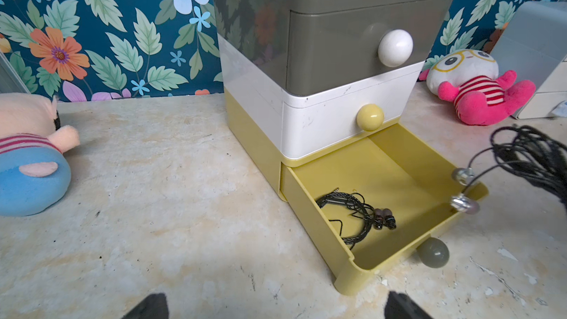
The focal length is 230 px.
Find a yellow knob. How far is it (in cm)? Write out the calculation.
Location: (370, 114)
Opposite edges: (360, 108), (379, 127)
Size in pixels = sqrt((379 - 360)**2 + (127 - 108)**2) = 27 px
Physical size ~ 2.8 cm
Distance = focal length * physical size / size in pixels = 230 * 2.8 / 27 = 23.9 cm
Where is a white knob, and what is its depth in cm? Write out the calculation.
Location: (395, 47)
Opposite edges: (383, 36), (406, 59)
Size in pixels = sqrt((406 - 383)**2 + (59 - 36)**2) = 33 px
Physical size ~ 2.8 cm
Distance = focal length * physical size / size in pixels = 230 * 2.8 / 33 = 19.5 cm
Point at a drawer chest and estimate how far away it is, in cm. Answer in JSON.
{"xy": [556, 36], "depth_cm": 38.6}
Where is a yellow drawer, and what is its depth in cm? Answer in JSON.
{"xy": [388, 167], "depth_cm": 36.1}
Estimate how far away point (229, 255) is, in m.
0.26
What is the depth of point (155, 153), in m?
0.37
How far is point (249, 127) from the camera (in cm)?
33.0
